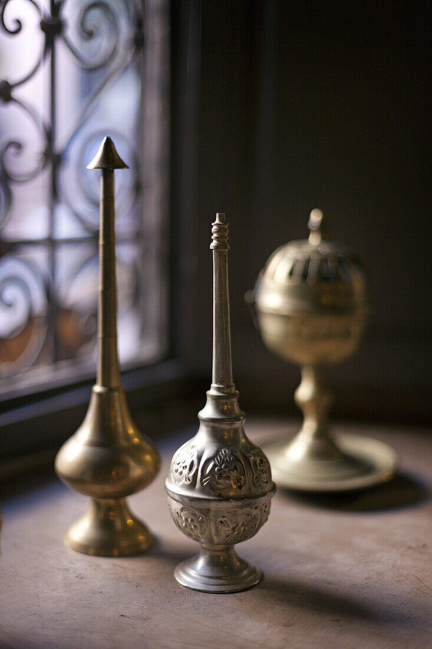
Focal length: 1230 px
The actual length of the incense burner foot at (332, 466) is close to 10.2 centimeters.
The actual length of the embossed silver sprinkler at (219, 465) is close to 23.7 centimeters.
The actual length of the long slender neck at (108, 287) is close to 14.7 centimeters.
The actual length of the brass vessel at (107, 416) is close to 28.2 centimeters.
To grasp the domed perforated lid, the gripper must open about 8.4 centimeters.
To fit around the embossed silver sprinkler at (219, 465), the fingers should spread 6.1 centimeters.
